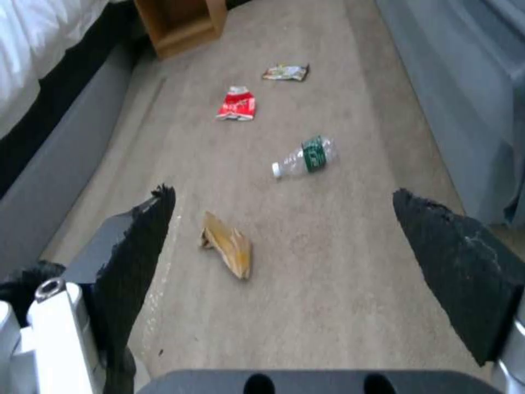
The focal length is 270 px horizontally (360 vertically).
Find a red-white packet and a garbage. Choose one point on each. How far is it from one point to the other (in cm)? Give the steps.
Red-white packet: pixel (238, 107), depth ≈ 100.2 cm
Garbage: pixel (234, 247), depth ≈ 62.4 cm
Difference in the image plane ≈ 34.2 cm
Depth difference = 100.2 - 62.4 = 37.8 cm
Total distance = √(difference in the image plane² + depth difference²) = √(34.2² + 37.8²) = 51.0 cm
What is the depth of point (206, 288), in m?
0.643
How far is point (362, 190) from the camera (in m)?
0.655
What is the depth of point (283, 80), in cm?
104.5
